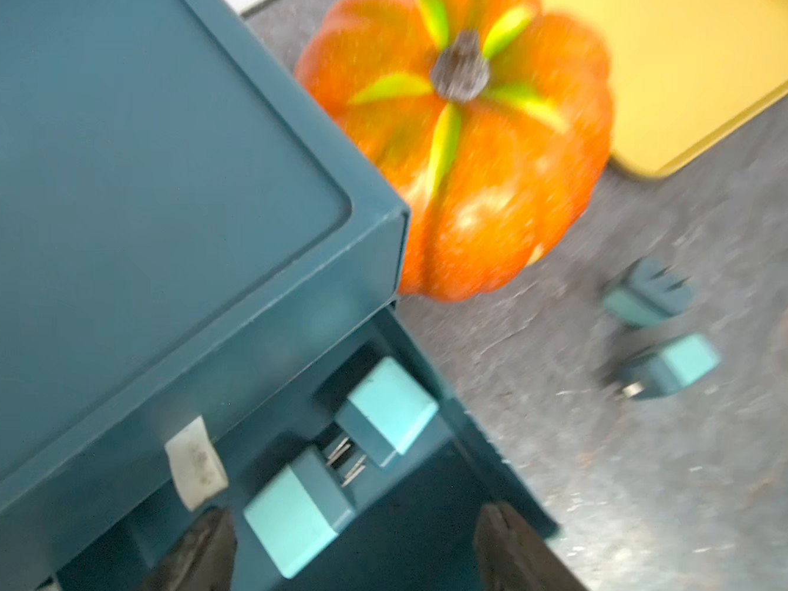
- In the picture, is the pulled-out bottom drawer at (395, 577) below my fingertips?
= yes
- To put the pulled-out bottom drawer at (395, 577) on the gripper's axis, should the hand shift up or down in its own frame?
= down
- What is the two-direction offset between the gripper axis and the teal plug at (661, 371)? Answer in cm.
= 21.0 to the right, 7.5 down
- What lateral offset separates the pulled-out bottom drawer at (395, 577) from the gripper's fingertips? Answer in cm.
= 2.2 to the right
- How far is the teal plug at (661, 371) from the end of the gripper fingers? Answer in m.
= 0.272
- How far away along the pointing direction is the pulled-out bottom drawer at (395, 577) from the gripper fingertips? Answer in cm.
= 6.3
